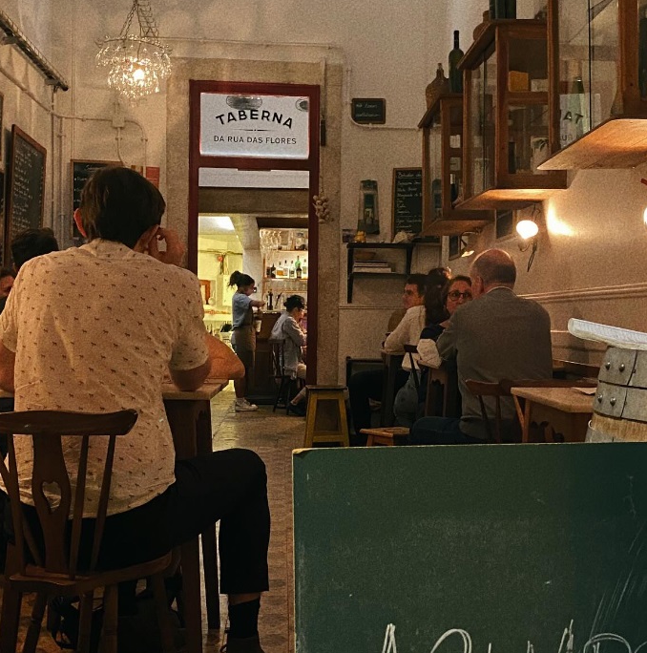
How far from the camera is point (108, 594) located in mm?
2027

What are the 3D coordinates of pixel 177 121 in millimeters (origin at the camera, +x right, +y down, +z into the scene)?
(-1388, -1939, 8350)

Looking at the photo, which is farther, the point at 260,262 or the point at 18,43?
the point at 260,262

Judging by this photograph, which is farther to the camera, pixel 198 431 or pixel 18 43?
pixel 18 43

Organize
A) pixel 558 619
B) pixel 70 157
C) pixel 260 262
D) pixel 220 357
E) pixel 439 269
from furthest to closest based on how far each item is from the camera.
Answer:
pixel 260 262 > pixel 70 157 > pixel 439 269 > pixel 220 357 > pixel 558 619

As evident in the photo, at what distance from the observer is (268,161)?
337 inches

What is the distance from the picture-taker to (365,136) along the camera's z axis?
336 inches

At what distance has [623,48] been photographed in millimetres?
2687

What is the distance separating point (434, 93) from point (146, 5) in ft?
11.1

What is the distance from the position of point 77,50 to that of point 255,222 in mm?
4875

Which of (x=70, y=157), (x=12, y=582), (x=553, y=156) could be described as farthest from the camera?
(x=70, y=157)

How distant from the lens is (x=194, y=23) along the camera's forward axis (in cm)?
839

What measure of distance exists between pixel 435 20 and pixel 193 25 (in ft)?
7.64

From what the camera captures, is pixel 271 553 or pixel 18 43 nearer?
pixel 271 553

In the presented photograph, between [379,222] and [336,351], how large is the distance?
1315 mm

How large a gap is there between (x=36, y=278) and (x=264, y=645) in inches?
53.5

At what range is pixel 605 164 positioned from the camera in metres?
3.51

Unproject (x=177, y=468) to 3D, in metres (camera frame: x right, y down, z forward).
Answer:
(-0.36, 0.35, 2.18)

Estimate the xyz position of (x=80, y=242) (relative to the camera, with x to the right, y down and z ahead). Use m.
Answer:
(-2.29, -0.80, 8.30)

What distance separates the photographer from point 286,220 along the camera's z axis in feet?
41.7

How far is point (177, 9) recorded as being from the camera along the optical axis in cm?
837

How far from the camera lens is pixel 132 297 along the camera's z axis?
2015 mm

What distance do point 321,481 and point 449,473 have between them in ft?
0.32
